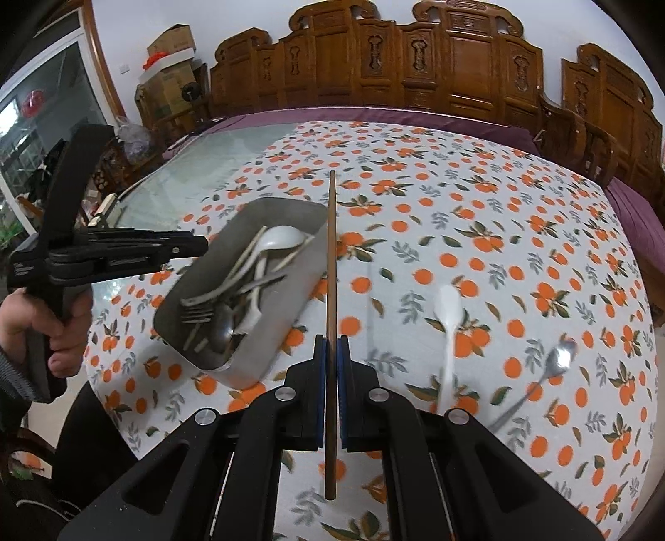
So how far away from us is pixel (290, 408) in this picture in meters? Leave out the unit. 0.074
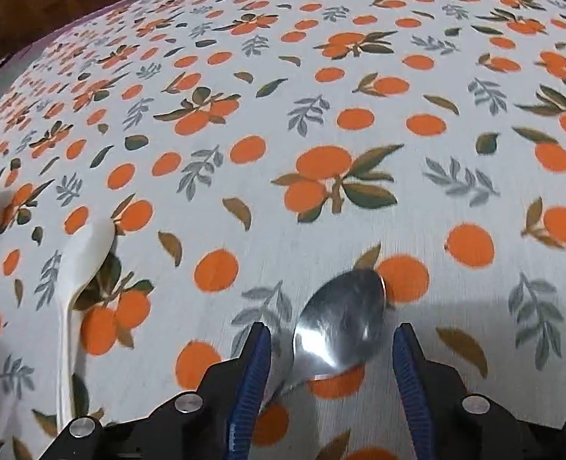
So how far away from us is pixel (293, 151) in this picture in meters? Leave out the unit. 0.190
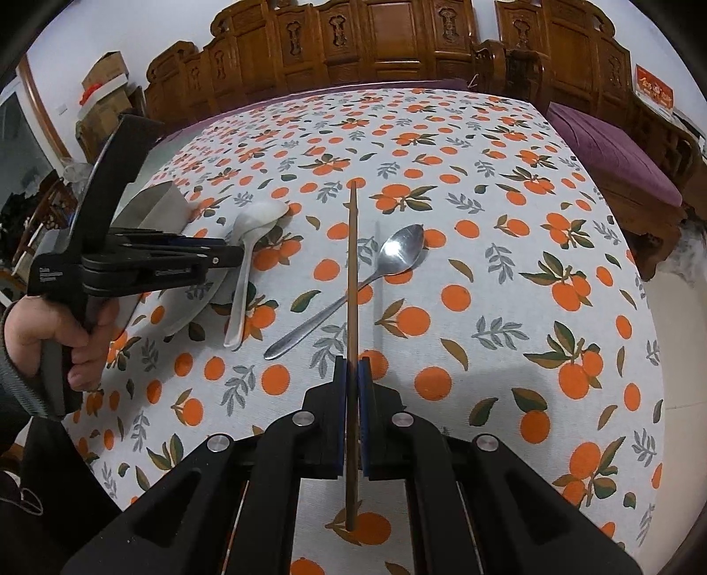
So how far away from us is pixel (351, 309) in this picture in meters? Leave out the unit. 0.138
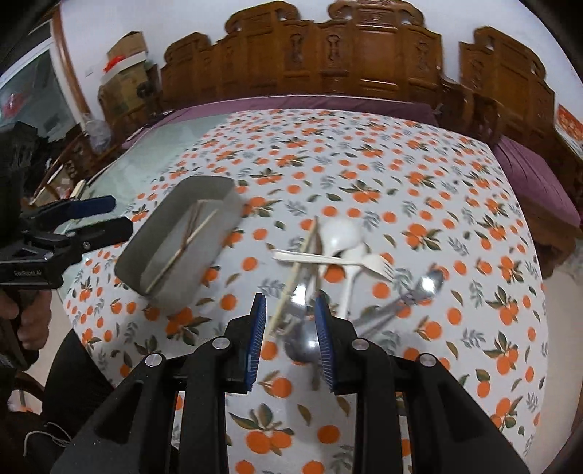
So how far away from us is pixel (277, 133) in this picture in meters? Leave out the unit. 0.511
